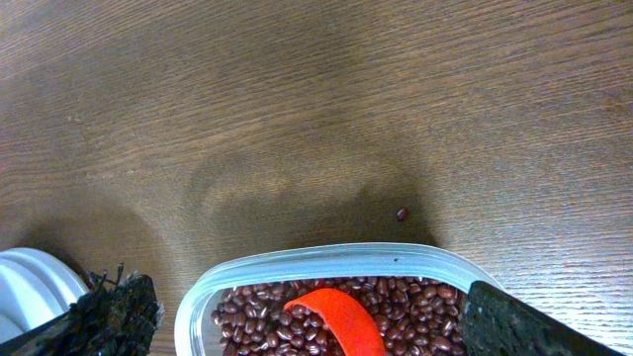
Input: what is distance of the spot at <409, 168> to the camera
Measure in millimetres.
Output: 194
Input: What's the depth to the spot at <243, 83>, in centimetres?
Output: 22.1
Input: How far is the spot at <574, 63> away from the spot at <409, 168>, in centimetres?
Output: 9.8
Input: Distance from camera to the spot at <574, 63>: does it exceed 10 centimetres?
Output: Yes.
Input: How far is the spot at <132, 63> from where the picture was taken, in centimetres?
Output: 24.7
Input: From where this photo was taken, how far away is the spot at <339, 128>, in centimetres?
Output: 20.4
